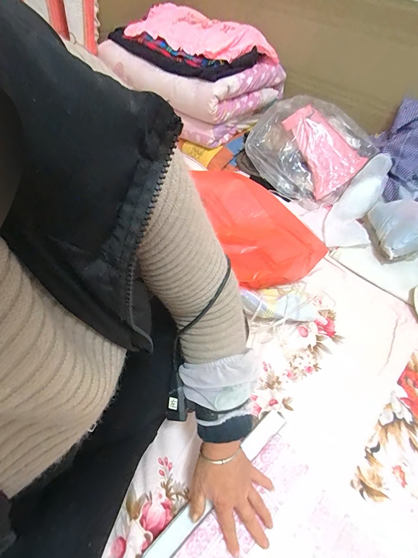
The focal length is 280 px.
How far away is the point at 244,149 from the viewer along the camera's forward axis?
111.3cm

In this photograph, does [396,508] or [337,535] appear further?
[396,508]

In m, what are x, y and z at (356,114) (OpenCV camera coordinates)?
(0.575, -0.648, 1.170)

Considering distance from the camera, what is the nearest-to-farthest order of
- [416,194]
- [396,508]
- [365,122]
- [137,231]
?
[137,231], [396,508], [416,194], [365,122]

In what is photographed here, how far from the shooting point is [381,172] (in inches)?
37.96

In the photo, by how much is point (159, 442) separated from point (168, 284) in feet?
1.182

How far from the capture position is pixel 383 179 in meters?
0.968

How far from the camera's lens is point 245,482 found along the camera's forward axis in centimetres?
40.3

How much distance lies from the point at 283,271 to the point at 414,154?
0.693 m

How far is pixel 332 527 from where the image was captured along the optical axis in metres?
0.440

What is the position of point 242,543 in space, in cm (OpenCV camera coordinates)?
(4.8, 38.9, 41.4)

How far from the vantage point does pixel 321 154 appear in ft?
3.417

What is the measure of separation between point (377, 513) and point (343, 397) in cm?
18.8

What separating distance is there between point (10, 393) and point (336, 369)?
2.146 ft

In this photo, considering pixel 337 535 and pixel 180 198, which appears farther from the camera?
pixel 337 535

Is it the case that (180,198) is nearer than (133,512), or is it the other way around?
(180,198)

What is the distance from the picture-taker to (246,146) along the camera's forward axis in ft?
3.613

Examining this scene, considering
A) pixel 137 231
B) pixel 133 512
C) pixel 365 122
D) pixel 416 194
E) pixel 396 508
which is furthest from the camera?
pixel 365 122

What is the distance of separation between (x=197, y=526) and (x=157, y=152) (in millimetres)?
502

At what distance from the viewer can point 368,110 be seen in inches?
44.29

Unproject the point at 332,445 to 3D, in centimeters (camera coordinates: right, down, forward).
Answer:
(22.5, 30.6, 53.2)

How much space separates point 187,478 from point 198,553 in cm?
9.6

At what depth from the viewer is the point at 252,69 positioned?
1.048m
